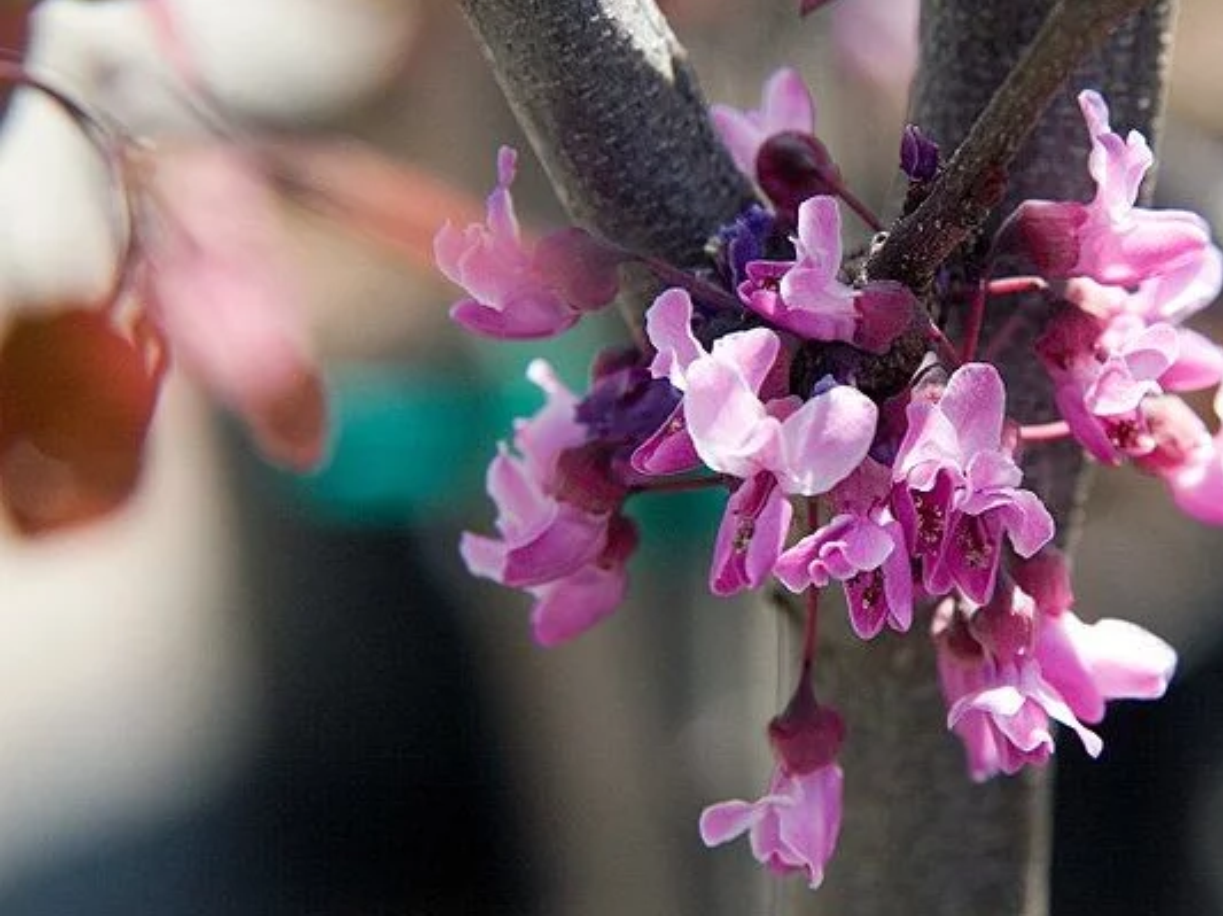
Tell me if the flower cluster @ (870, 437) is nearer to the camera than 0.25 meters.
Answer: Yes
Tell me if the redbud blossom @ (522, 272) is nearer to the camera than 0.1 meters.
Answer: No
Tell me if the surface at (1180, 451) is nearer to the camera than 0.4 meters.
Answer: Yes
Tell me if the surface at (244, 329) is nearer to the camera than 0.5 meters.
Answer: Yes
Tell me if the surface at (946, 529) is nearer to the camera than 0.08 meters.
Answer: No
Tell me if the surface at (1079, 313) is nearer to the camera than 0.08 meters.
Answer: No
